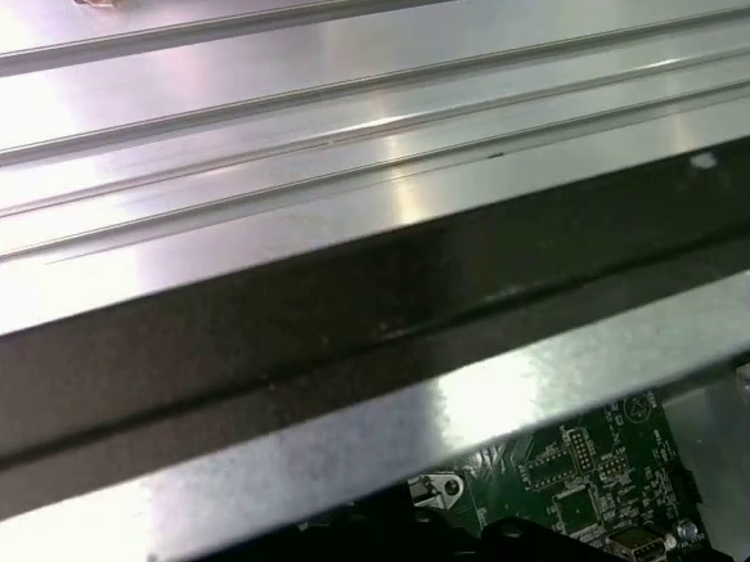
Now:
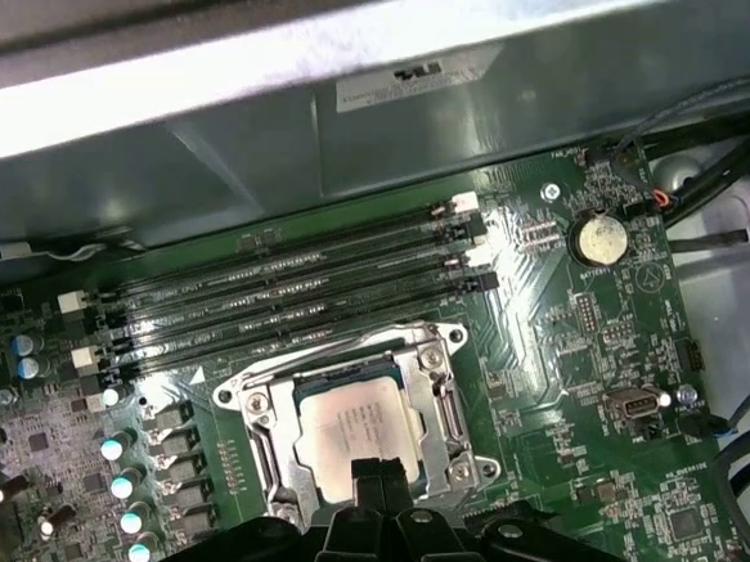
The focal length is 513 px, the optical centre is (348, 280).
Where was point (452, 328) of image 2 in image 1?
[446, 479]
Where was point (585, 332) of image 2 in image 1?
[582, 470]
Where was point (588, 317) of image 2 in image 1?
[583, 453]
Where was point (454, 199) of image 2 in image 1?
hidden
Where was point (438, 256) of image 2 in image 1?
hidden
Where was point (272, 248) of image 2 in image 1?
hidden
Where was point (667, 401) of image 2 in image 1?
[672, 543]
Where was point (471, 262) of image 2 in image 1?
hidden
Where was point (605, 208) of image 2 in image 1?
hidden
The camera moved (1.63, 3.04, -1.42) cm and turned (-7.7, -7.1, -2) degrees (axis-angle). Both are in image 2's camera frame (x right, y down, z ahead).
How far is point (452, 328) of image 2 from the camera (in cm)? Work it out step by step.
Match in image 1: (446, 479)
Lens distortion: small
Without the rotation = (446, 479) rotated by (7.7, 7.1, 2) degrees = (502, 412)
Parallax in y = 412 - 328 = 84 px
Pixels from centre = 412 - 280 = 132 px
Depth = (focal length * move down - pixels from centre * move ahead) / parallax = (513 * 3.04 - 132 * (-1.42)) / 84 = (1559.52 - (-187.44)) / 84 = 1746.96 / 84 = 20.8 cm
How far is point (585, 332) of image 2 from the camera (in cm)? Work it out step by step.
Match in image 1: (582, 470)
Lens distortion: small
Without the rotation = (582, 470) rotated by (7.7, 7.1, 2) degrees = (646, 414)
Parallax in y = 414 - 332 = 82 px
Pixels from centre = 414 - 280 = 134 px
Depth = (focal length * move down - pixels from centre * move ahead) / parallax = (513 * 3.04 - 134 * (-1.42)) / 82 = (1559.52 - (-190.28)) / 82 = 1749.8 / 82 = 21.3 cm
